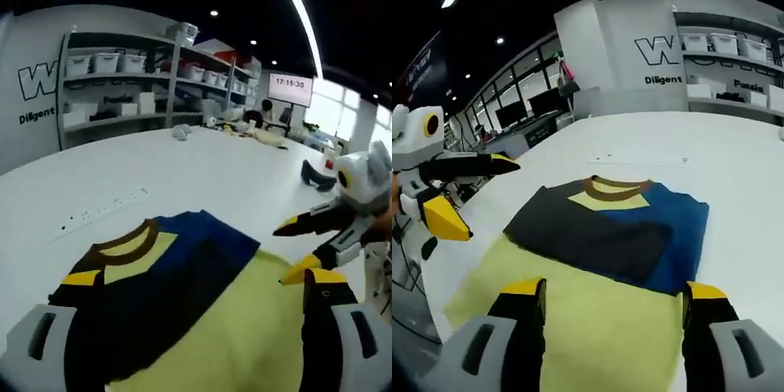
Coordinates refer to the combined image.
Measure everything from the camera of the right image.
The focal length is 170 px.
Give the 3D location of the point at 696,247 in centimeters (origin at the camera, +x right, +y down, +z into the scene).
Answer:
(12.6, 6.1, 16.7)

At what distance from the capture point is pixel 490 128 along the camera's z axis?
4.618 meters

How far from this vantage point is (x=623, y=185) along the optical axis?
1.095 ft

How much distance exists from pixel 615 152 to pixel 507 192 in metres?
0.346

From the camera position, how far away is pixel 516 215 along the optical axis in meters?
0.346

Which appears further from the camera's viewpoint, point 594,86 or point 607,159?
point 594,86

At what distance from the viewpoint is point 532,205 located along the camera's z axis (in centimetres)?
36.3

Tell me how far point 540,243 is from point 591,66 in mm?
2562

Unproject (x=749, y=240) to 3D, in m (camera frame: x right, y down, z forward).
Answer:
(0.217, 0.059, 0.151)

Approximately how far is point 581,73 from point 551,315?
271.4 cm

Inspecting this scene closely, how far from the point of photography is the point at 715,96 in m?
1.277

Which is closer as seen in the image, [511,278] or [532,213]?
[511,278]

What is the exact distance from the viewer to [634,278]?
180 millimetres

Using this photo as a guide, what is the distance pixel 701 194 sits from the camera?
25.1 centimetres

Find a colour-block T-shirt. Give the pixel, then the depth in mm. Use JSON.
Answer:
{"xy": [609, 245], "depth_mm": 228}

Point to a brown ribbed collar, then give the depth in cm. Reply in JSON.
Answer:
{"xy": [617, 189], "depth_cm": 32.4}

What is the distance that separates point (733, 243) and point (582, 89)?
8.698 ft

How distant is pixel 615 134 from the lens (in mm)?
621

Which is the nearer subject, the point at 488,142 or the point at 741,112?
the point at 741,112
